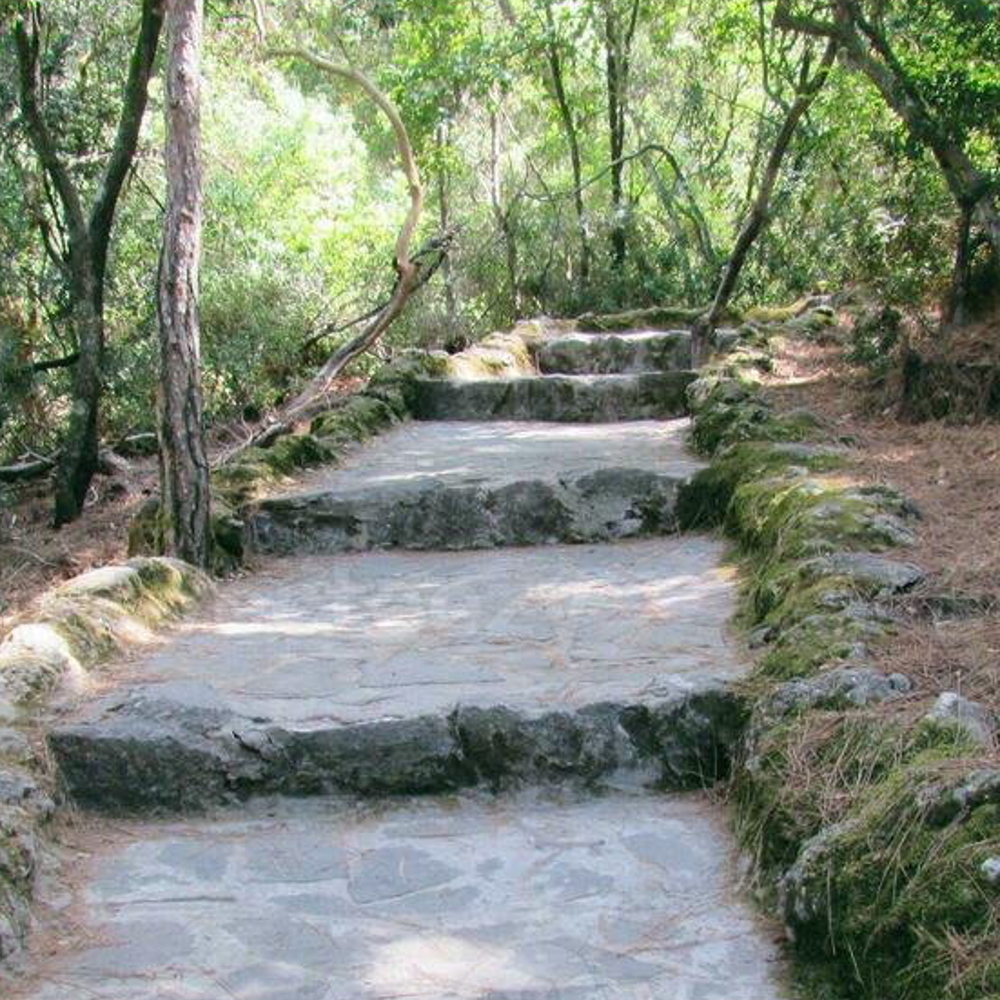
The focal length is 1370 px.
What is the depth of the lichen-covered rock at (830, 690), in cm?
350.0
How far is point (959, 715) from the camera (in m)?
3.080
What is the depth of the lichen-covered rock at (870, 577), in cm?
431.1
